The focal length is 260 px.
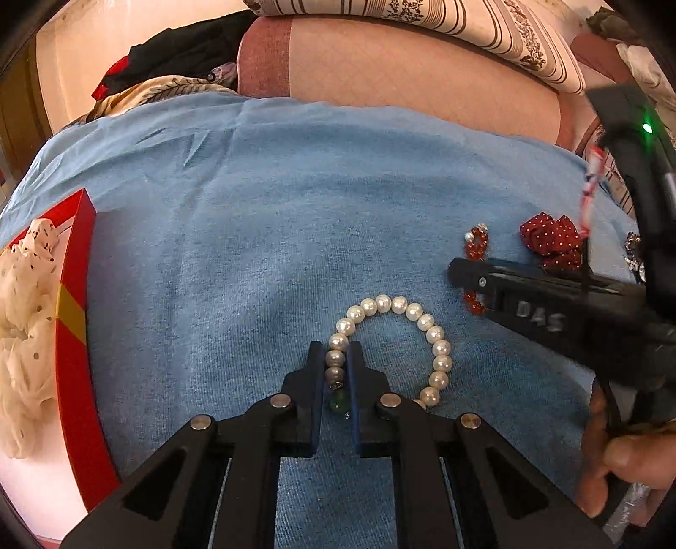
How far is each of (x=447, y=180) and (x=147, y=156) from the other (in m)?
0.310

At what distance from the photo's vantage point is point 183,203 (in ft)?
0.547

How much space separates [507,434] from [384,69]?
0.498m

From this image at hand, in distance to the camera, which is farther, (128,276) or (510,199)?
(510,199)

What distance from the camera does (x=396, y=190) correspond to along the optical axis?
7.49 inches

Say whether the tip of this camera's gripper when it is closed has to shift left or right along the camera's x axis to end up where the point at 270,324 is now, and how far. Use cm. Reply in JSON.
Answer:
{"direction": "left", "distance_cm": 3.1}

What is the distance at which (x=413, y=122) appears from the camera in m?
0.308

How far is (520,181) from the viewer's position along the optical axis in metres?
0.248

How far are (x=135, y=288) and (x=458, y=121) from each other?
1.786 feet

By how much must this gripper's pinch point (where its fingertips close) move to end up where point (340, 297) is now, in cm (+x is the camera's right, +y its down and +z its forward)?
(0.3, -2.7, 0.3)

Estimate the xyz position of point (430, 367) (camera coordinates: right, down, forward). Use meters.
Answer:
(0.046, 0.042, 0.117)

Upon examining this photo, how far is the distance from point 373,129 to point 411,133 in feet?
0.145

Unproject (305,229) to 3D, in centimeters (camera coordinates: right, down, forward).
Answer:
(-1.9, -3.2, 15.6)

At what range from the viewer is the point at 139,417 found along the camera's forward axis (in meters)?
0.085

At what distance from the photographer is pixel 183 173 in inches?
7.55

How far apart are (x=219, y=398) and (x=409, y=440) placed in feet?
0.269

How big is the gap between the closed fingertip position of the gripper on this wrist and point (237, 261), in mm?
73

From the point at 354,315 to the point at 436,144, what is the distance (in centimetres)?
23.4

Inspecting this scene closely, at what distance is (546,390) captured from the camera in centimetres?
11.0

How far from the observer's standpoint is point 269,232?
15.3cm

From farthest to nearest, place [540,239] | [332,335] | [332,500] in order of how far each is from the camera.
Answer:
[540,239], [332,335], [332,500]

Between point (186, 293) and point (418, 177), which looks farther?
point (418, 177)

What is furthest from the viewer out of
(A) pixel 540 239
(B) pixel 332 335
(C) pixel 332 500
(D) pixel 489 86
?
(D) pixel 489 86

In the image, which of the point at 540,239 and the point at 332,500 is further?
the point at 540,239

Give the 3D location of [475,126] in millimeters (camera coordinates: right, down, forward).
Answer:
(276, -311, 393)

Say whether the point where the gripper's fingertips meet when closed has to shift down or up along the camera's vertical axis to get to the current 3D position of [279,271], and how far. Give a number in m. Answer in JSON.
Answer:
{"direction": "up", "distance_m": 0.041}

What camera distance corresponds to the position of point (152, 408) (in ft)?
0.292
